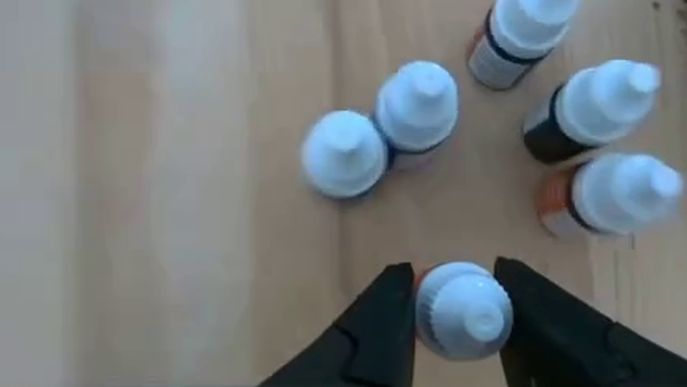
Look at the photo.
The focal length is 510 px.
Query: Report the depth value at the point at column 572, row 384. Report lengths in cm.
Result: Roughly 6.4 cm from the viewpoint.
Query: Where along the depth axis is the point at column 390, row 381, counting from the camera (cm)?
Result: Its depth is about 6.2 cm.
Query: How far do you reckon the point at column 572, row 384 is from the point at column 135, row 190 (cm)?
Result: It comes to 11.8 cm.
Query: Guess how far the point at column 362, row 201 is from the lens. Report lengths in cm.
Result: The camera is 14.1 cm from the point at column 362, row 201.
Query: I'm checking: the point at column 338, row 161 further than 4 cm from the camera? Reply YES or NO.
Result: YES
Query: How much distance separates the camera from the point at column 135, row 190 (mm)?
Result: Maybe 142 mm.
